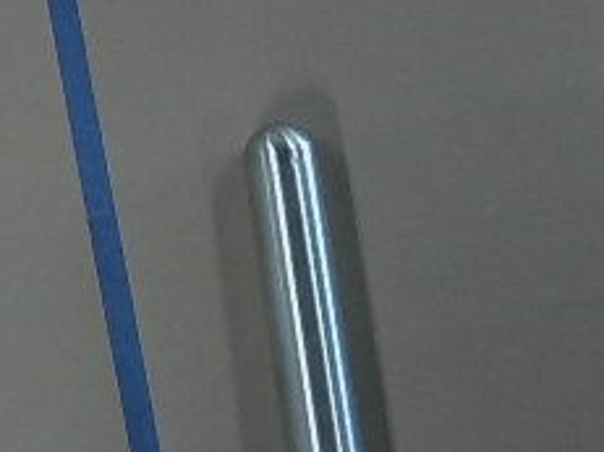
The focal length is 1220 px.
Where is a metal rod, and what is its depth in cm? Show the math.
Pixel: (312, 359)
Edge pixels: (283, 406), (353, 396)
Apparent size = √((353 − 283)² + (406 − 396)²) = 71 px
Physical size ≈ 2.2 cm
Depth = focal length × physical size ÷ apparent size = 1220 × 2.2 ÷ 71 = 37.8 cm
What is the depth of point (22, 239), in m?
0.405
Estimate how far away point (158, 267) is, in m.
0.405
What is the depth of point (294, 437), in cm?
39.2
